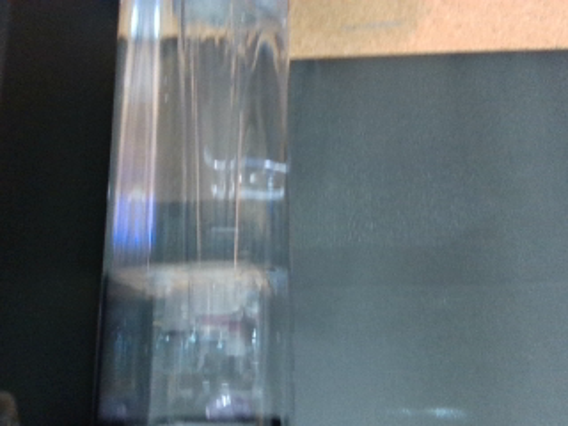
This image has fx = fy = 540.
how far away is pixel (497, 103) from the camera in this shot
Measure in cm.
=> ~45.0 cm.
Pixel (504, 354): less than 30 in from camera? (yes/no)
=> Yes.
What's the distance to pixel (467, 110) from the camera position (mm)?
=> ~449 mm.
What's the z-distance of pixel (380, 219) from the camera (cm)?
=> ~42.7 cm.
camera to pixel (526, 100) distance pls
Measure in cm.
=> ~45.1 cm.
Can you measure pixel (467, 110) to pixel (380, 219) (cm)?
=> ~11.8 cm.
